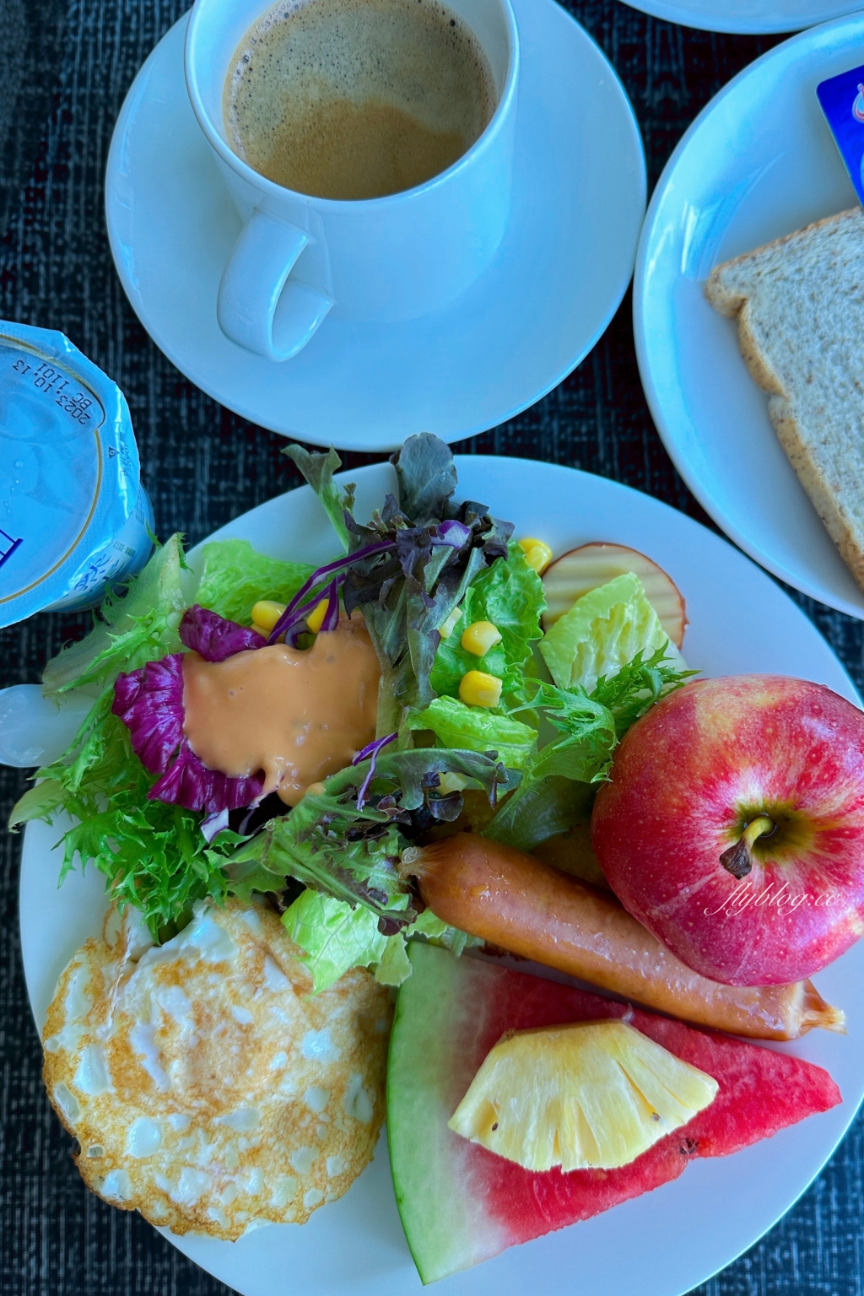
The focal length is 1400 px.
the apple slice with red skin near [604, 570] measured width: 3.8 cm
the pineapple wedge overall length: 6.8 cm
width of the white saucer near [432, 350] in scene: 13.6 cm
